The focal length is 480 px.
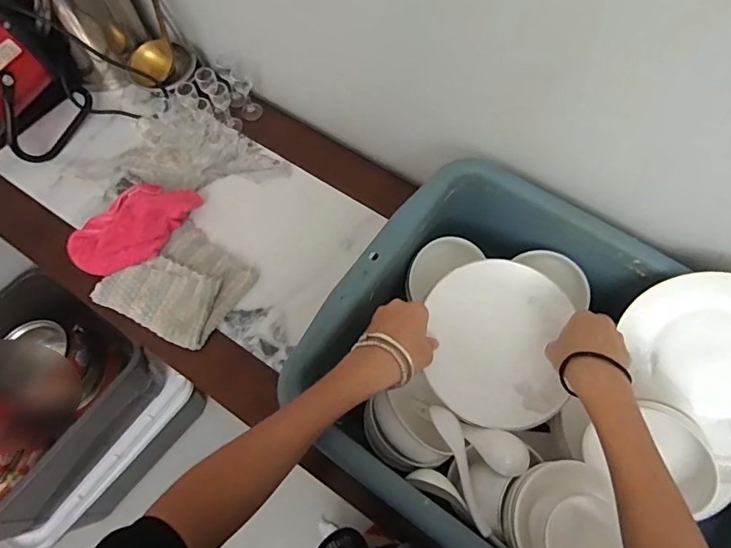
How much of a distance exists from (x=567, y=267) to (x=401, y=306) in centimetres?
24.5

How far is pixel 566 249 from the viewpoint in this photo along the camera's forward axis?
1.939ft

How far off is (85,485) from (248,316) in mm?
785

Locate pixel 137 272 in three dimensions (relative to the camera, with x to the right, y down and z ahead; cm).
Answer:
(-31.5, -0.1, 67.9)

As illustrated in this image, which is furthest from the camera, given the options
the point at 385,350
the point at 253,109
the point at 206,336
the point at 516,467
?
the point at 253,109

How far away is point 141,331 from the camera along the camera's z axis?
0.65 metres

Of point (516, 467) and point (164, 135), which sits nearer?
point (516, 467)

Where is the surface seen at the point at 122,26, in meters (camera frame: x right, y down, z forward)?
(-0.409, -0.420, 0.826)

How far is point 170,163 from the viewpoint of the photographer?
0.79 meters

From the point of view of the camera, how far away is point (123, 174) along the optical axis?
789mm

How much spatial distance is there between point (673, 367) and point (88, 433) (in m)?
1.24

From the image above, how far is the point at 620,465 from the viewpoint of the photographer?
0.36 meters

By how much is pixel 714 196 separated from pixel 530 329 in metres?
0.23

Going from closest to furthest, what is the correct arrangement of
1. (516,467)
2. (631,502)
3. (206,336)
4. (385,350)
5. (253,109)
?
(631,502)
(385,350)
(516,467)
(206,336)
(253,109)

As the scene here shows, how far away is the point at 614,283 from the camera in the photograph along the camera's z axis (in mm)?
556

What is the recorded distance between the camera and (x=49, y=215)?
2.560 ft

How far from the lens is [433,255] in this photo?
591 mm

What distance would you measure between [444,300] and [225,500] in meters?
0.30

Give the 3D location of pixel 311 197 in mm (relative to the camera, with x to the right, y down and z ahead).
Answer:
(-82, -118, 749)

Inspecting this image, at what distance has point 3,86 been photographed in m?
0.70

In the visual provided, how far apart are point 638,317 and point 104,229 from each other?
70.6cm

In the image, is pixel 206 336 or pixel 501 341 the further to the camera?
pixel 206 336
